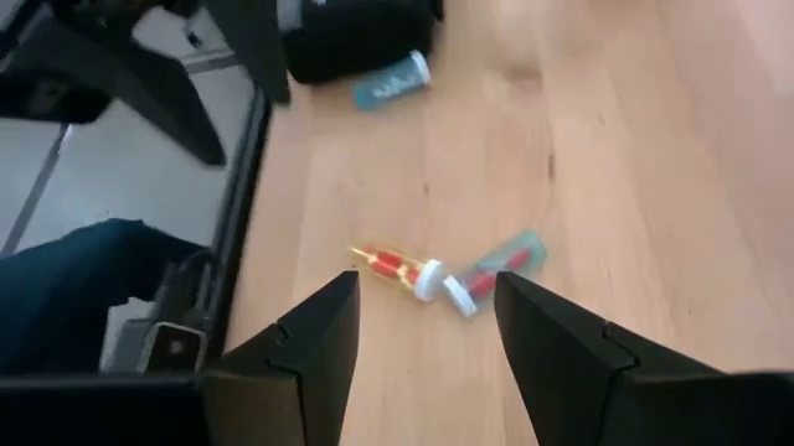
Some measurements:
Would a line sliding down from the top of the photo reach the pale teal vial before the orange-and-white tube? Yes
Scanning the photo from top to bottom, which of the orange-and-white tube or the pale teal vial would you reach last? The orange-and-white tube
